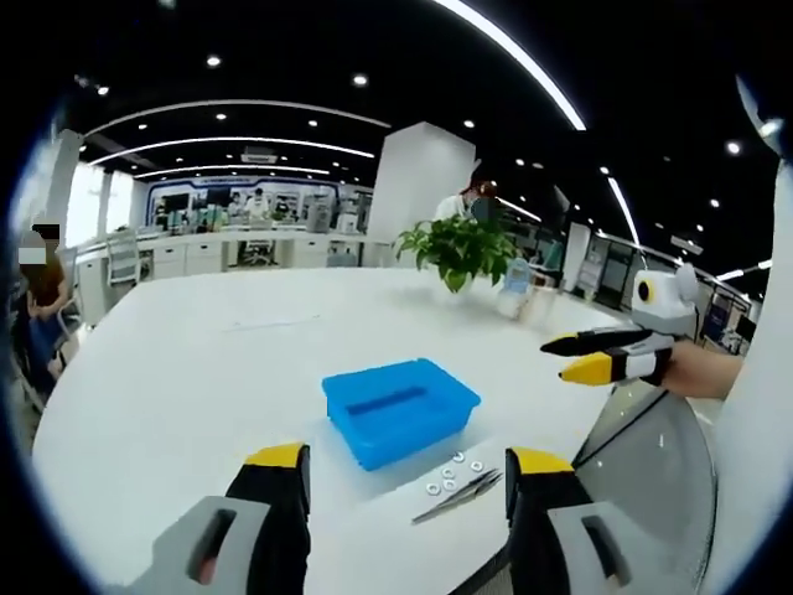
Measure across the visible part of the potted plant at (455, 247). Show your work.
True size: about 32.4 cm
Endpoints: (418, 223), (501, 276)
Apparent size = sqrt((501 - 418)^2 + (276 - 223)^2) = 98 px
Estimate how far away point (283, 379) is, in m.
0.36
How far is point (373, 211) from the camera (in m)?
3.54
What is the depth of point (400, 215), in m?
2.99
